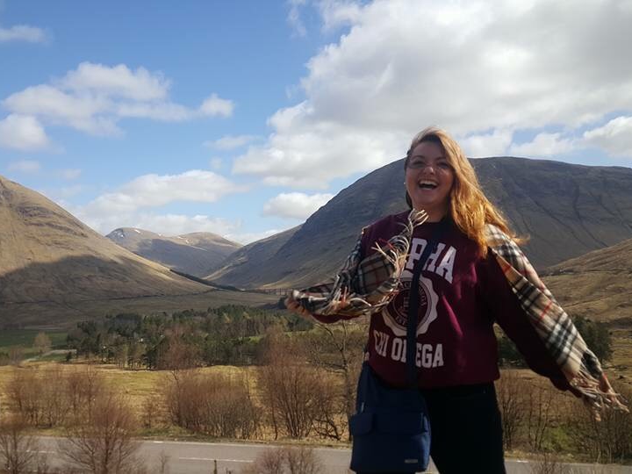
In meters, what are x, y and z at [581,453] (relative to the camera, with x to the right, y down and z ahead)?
(15.33, 12.54, 32.38)

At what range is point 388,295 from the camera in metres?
2.35

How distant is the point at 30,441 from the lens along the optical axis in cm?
2968

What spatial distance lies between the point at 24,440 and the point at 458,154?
3746 cm

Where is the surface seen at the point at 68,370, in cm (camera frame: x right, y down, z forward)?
(-2659, 1443, 5623)

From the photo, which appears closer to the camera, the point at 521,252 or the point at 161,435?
the point at 521,252

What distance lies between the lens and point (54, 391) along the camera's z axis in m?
41.6

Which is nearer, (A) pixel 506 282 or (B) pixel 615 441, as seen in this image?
(A) pixel 506 282

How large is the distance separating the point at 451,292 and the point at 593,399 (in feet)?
2.67

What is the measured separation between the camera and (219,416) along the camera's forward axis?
127 ft

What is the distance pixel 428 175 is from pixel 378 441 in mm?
1260

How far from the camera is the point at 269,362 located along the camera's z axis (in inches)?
1819

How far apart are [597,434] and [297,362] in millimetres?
21323

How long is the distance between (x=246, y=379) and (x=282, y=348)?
8.79 meters

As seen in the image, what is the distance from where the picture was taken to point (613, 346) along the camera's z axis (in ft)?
227

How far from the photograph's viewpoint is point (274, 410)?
1635 inches

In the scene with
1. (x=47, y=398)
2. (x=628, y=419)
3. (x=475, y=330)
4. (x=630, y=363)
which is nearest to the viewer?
(x=475, y=330)

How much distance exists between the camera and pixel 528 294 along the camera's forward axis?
2499 mm

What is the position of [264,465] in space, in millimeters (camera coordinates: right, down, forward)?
(-2217, 9846, 23071)

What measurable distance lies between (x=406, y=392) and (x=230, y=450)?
29.3 meters

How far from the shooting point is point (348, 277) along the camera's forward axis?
2510mm

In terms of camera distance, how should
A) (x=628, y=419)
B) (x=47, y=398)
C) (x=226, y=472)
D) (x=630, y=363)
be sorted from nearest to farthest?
(x=226, y=472)
(x=628, y=419)
(x=47, y=398)
(x=630, y=363)

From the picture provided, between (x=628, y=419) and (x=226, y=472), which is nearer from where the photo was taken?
(x=226, y=472)
